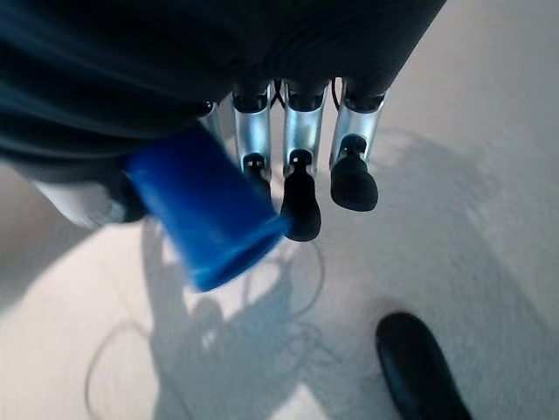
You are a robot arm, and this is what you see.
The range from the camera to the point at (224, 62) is 6 cm.
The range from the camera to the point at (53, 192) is 8 cm.
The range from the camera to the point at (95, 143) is 6 cm.
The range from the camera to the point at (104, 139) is 6 cm.
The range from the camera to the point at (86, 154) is 6 cm.
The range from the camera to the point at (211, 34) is 5 cm.
